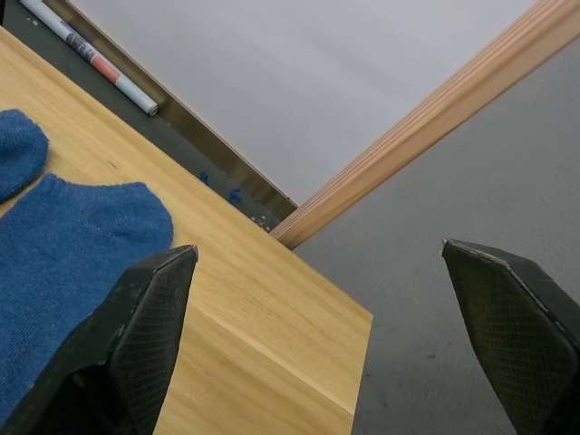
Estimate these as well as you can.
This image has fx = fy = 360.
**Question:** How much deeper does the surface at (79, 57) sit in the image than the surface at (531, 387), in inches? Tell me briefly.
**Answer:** The gap is 40.1 inches.

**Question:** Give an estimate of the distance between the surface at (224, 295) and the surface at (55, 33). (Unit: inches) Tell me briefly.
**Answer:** It's about 47.7 inches.

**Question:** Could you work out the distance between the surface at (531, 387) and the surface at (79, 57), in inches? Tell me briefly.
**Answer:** Roughly 52.9 inches in a straight line.

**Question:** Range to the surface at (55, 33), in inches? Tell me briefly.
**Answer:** It's about 42.1 inches away.

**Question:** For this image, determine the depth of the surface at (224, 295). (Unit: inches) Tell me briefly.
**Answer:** The camera is 10.6 inches from the surface at (224, 295).

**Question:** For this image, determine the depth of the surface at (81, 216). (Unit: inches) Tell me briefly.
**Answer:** It's roughly 9.3 inches from the lens.

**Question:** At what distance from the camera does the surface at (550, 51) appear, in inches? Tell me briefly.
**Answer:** I'd say 9.4 inches.

